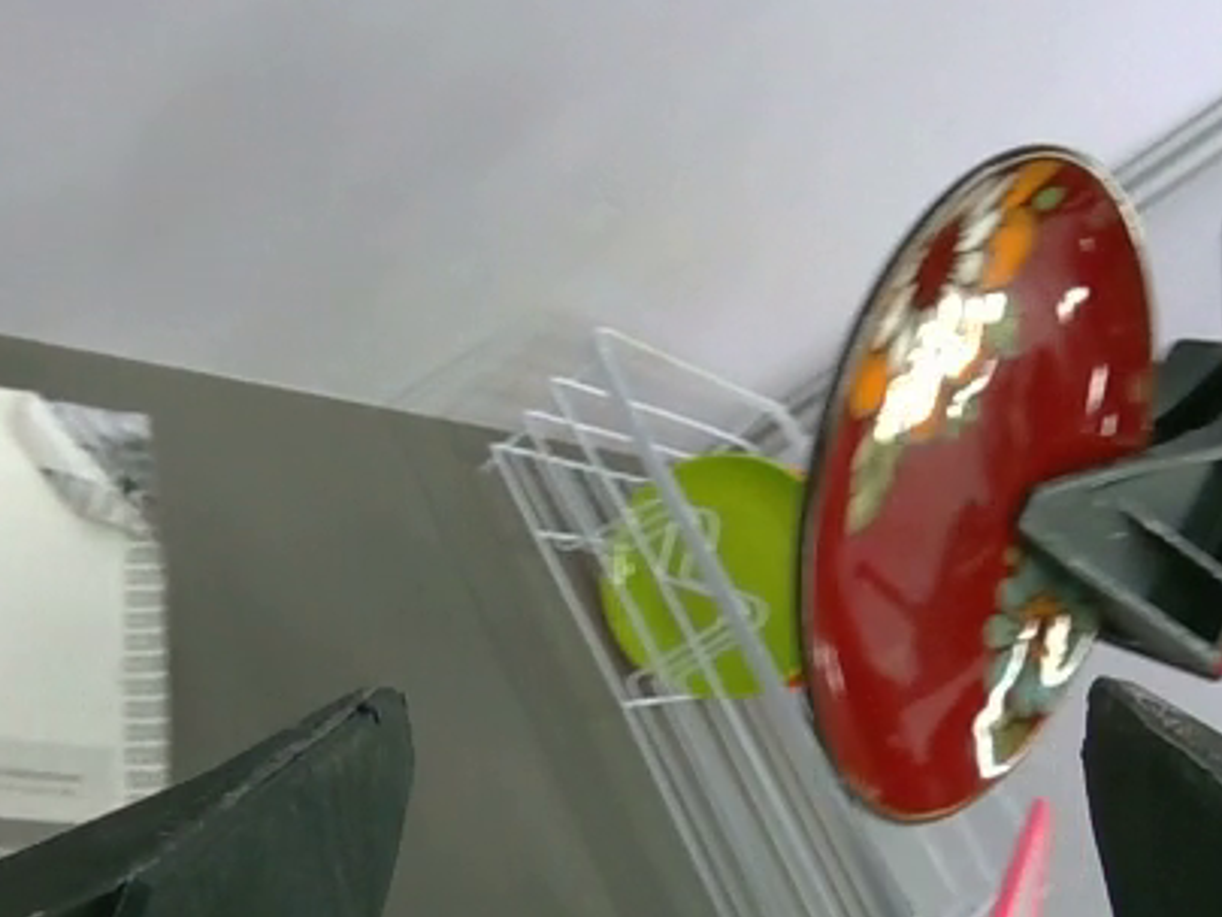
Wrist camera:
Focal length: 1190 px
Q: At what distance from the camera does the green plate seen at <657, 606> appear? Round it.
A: I'd estimate 72 centimetres.
